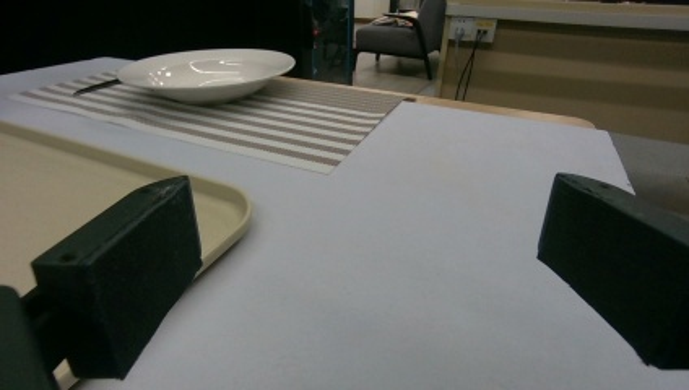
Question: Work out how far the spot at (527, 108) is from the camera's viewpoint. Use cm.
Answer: That's 139.7 centimetres.

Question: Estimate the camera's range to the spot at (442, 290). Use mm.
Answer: 180 millimetres or so.

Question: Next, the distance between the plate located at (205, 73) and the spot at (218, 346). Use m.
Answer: Somewhere around 0.445 metres.

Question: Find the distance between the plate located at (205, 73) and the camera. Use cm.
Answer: The camera is 50.2 centimetres from the plate located at (205, 73).

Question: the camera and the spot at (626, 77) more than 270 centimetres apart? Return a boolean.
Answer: False

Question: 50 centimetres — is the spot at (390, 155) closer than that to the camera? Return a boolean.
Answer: True

